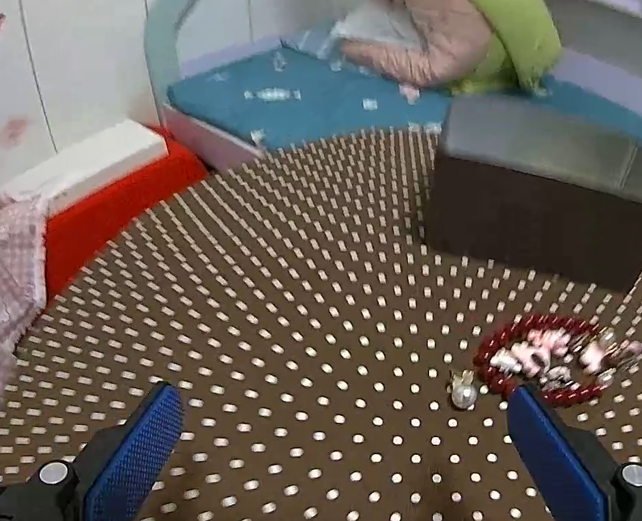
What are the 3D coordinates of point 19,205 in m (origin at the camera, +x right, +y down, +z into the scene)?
(-0.799, -0.148, 0.890)

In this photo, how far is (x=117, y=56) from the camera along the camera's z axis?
3.646ft

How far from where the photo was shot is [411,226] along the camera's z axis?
26.6 centimetres

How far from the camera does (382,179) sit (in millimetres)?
307

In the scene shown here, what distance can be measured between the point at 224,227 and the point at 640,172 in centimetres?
26.9

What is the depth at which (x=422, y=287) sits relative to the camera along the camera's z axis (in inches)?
8.91

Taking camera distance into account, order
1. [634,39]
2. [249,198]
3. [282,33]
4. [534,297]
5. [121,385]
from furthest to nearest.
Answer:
[282,33], [634,39], [249,198], [534,297], [121,385]

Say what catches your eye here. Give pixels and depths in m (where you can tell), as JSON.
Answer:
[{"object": "brown dotted tablecloth", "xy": [311, 308], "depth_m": 0.219}, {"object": "dark metal box", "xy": [543, 199], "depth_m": 0.199}, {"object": "red bead bracelet", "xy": [543, 359]}, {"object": "pearl", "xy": [464, 395], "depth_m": 0.168}, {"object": "red box", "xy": [120, 199], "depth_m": 1.022}]

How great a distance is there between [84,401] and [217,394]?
0.072 m

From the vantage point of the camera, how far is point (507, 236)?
0.223 m

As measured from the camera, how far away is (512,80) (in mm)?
1177

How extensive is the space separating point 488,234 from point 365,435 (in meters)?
0.133

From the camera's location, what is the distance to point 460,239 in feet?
0.775

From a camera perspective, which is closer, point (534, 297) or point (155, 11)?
point (534, 297)

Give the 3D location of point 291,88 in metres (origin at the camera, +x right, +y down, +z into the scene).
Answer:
(-0.093, -0.521, 1.198)

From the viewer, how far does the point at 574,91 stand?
49.64 inches

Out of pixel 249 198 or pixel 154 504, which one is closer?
pixel 154 504

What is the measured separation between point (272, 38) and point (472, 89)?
80.7 centimetres
